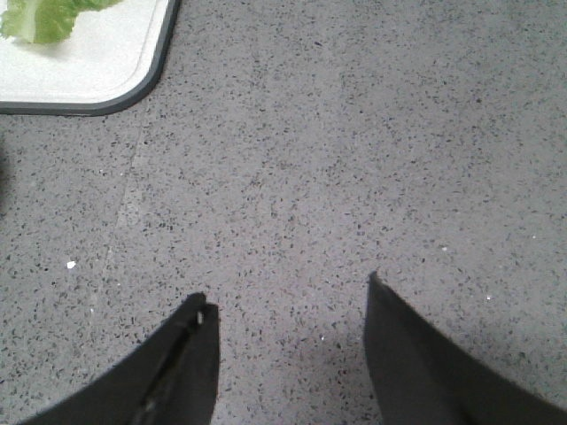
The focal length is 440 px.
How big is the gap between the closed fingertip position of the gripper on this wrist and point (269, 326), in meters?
0.126

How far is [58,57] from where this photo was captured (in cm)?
33.4

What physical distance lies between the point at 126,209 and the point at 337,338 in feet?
0.492

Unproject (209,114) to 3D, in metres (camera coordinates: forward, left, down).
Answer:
(0.311, 0.051, -0.062)

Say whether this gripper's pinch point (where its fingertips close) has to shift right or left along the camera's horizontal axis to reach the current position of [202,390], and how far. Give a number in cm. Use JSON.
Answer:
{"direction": "left", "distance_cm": 2.1}

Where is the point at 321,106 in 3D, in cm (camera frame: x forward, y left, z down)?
(31.1, -2.9, -6.8)

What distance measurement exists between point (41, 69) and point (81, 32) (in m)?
0.045

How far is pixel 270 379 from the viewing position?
0.734ft

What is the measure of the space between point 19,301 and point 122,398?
21.9 cm

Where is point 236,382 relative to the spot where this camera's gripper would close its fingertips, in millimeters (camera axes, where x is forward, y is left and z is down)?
(107, 26, 60)

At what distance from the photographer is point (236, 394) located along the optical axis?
8.70 inches

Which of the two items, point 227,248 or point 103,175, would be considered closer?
point 227,248

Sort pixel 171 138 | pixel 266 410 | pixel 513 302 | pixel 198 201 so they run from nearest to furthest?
pixel 266 410
pixel 513 302
pixel 198 201
pixel 171 138

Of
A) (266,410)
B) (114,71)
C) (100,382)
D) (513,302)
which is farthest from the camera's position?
(114,71)

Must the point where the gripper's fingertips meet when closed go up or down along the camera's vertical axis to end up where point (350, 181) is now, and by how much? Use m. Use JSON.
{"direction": "up", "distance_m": 0.046}

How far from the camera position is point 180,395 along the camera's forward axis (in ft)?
0.280

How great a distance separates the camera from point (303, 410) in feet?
0.710

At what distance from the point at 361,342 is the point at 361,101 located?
0.550ft

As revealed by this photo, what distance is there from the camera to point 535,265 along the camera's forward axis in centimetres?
24.9

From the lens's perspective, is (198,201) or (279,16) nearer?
(198,201)

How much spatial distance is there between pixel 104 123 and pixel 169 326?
0.829ft

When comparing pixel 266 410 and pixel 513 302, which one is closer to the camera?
pixel 266 410

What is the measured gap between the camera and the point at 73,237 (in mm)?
267

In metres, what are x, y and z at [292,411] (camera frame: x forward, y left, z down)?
(0.216, -0.006, 0.103)

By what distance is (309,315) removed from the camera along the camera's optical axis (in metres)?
0.239

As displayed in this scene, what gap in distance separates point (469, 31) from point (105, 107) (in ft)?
0.919

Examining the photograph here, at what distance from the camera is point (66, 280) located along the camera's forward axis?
0.253 metres
